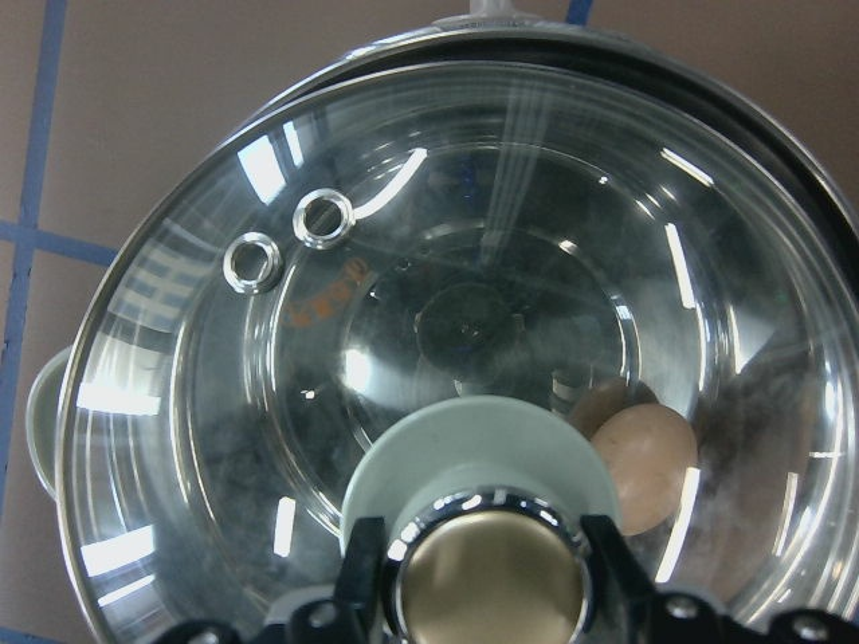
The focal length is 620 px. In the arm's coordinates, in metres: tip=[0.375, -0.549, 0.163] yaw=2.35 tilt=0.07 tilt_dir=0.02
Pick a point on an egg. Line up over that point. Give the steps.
Egg: at (646, 443)
Going straight down, the gripper lands at: (479, 550)
Offset right in the image ≈ 0.071 m
Offset up in the image ≈ -0.005 m, ignoring height (the point only appears above the landing spot because of the viewpoint)
Image right, in the arm's axes = (cos(yaw), sin(yaw)) = (cos(2.35), sin(2.35)) = (-0.703, 0.711)
Image up, in the arm's axes = (-sin(yaw), cos(yaw)) = (-0.711, -0.703)
Move = offset right × image right + offset up × image up = 0.071 × (-0.703, 0.711) + (-0.005) × (-0.711, -0.703) = (-0.046, 0.054) m
New position = tip + move = (0.375, -0.549) + (-0.046, 0.054) = (0.329, -0.495) m
Distance to move = √((-0.046)² + 0.054²) = 0.071 m
Lined up before moving (within 0.02 m)? 0.071 ≥ 0.02, so no
